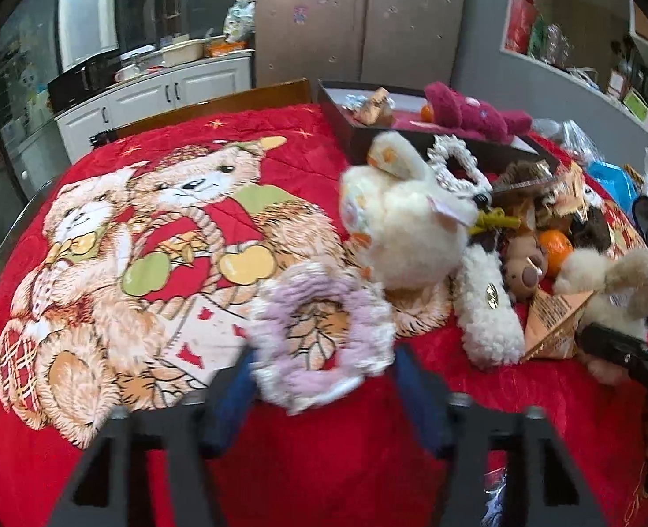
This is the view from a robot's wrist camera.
what depth is the point at (241, 491) at
I need it in cm.
7.5 centimetres
I want the one farther from the camera, the point at (209, 73) or the point at (498, 104).
the point at (209, 73)
Depth check: is the point at (546, 247) in front of the point at (174, 351) from the camera's point of view? Reply YES or NO.
NO
what depth is the point at (344, 156) at
I need it in cm.
24.1 centimetres
how far away is the point at (241, 491) from the point at (188, 397)
I need it in cm.
4.8 centimetres
